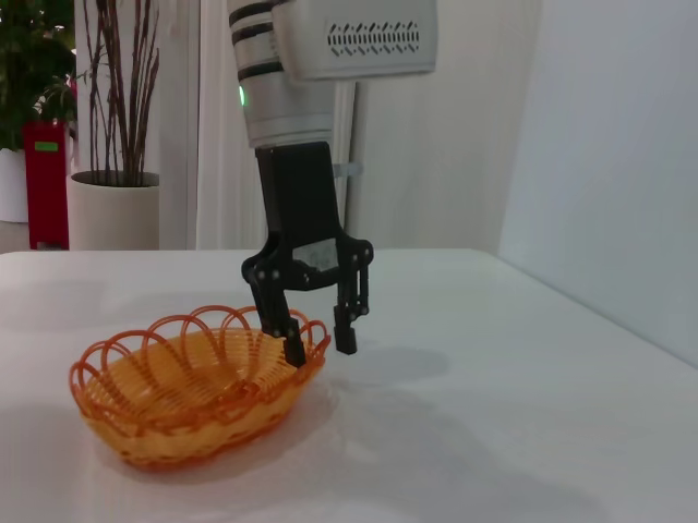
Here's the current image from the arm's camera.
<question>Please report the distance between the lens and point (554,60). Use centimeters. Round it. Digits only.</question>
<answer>77</answer>
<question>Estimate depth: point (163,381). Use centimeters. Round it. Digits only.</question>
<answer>43</answer>
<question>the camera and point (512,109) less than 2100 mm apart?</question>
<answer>yes</answer>
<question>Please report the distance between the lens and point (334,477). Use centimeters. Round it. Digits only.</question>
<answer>37</answer>
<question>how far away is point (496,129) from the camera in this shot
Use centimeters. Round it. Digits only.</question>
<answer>110</answer>
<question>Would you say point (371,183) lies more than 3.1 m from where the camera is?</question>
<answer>no</answer>
